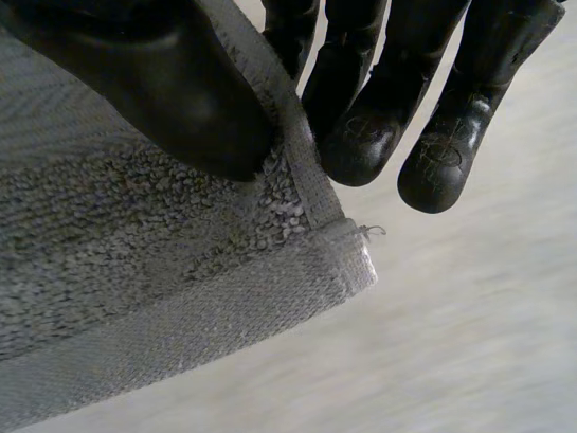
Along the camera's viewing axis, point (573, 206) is 0.578m out.
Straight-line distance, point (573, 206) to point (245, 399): 0.523m.
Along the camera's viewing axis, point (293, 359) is 0.536m out.
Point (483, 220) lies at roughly 0.562m from the camera.
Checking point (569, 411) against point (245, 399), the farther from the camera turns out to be point (569, 411).
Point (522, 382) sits 0.595m from the camera.
